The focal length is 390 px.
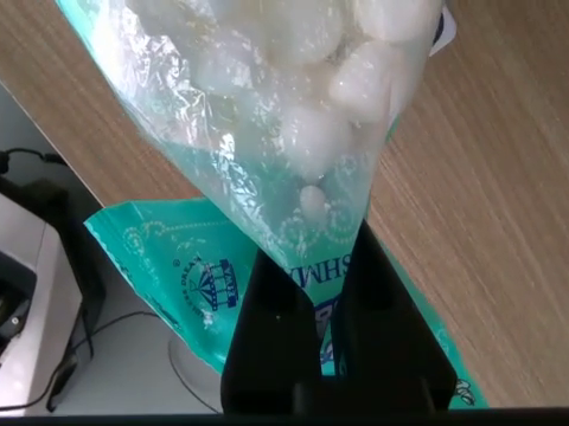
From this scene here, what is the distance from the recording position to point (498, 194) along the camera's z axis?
0.279 meters

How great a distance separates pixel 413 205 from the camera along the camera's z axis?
10.68 inches

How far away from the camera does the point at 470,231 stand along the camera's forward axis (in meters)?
0.280

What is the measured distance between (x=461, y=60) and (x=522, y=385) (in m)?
0.249

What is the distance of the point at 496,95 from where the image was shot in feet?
0.883

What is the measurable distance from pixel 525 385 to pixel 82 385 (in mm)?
976

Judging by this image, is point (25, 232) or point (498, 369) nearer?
point (498, 369)

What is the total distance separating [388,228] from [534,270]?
120 millimetres

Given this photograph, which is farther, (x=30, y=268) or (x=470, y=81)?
(x=30, y=268)

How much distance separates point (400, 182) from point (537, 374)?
0.192 metres

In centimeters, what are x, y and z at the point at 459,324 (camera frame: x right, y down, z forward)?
(13.0, 8.3, 28.9)

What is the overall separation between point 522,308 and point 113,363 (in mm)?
928

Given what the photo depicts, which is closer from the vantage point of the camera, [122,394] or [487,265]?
[487,265]

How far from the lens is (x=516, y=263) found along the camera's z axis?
0.288 metres

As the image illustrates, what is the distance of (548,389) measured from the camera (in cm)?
30.7

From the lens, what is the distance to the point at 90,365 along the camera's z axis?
0.929 m

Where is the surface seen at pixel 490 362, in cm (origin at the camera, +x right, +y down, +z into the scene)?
(15.7, 11.5, 29.7)

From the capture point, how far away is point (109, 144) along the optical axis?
24.0 centimetres

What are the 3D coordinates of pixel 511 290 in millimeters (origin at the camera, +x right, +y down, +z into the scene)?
(169, 58, 291)

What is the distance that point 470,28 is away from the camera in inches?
10.25

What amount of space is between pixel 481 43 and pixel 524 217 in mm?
127
